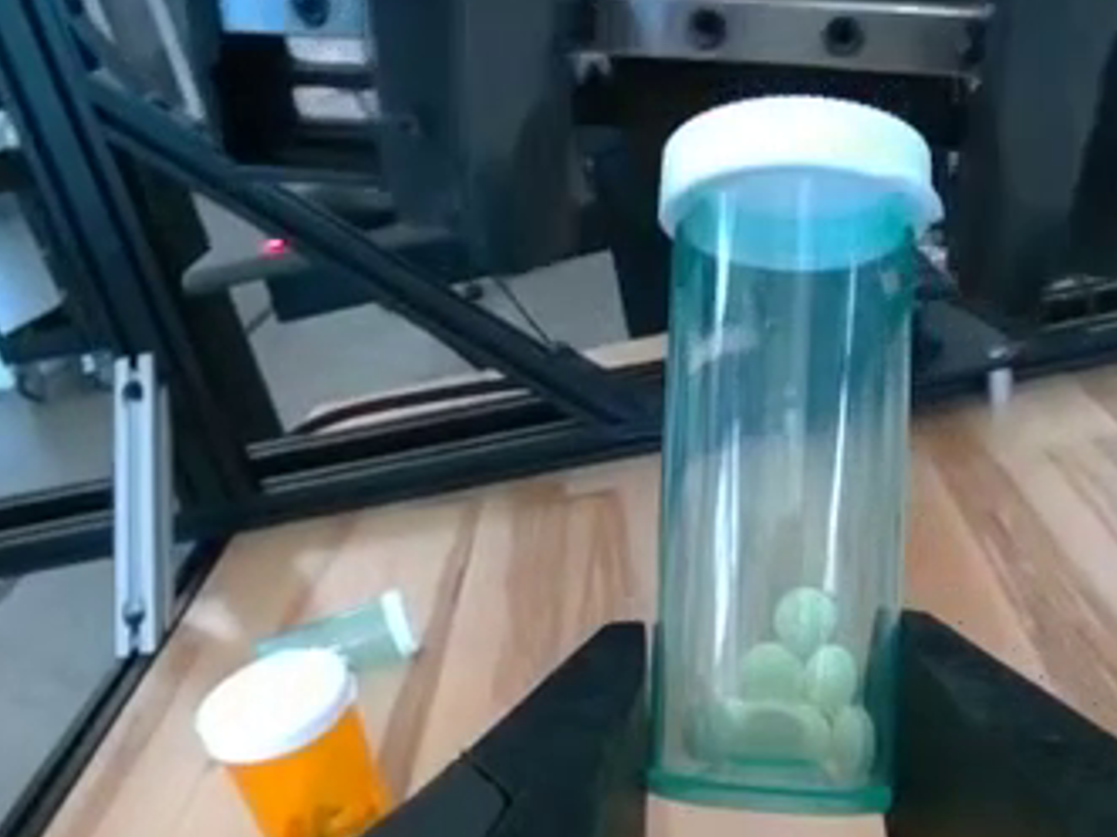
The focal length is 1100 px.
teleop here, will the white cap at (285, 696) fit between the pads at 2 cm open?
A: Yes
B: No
B
